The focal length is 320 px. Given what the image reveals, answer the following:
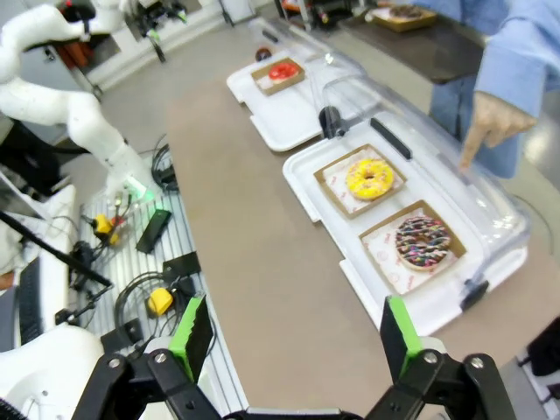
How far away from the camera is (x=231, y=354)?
0.514m

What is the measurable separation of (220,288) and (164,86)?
3.088 meters

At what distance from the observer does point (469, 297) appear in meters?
0.402

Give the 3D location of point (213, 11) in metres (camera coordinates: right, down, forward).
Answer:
(-0.956, -2.748, 3.568)

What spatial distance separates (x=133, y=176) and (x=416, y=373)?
104.7 cm

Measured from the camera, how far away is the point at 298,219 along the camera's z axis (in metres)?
0.629

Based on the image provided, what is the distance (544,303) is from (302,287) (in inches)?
17.37

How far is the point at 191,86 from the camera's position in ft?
9.184

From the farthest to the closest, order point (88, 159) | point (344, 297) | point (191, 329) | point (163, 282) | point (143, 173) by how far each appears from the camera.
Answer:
point (88, 159), point (143, 173), point (163, 282), point (344, 297), point (191, 329)

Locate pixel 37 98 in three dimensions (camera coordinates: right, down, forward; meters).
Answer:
(-0.684, -0.328, 0.643)

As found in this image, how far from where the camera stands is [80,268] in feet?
2.151

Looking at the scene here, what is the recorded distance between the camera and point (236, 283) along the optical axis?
1.929 ft

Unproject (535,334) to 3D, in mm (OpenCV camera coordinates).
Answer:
(411, 193, 378)

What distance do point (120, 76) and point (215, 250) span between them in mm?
4137

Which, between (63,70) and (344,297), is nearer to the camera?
(344,297)

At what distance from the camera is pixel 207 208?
0.711m

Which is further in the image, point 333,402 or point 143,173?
point 143,173

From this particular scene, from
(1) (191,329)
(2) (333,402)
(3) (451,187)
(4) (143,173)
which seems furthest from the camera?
(4) (143,173)

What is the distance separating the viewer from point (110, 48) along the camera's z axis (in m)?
3.320

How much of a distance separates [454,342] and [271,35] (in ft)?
2.574

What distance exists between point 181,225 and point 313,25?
291.9 cm

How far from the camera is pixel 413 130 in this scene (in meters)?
0.441

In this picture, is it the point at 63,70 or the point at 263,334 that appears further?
the point at 63,70
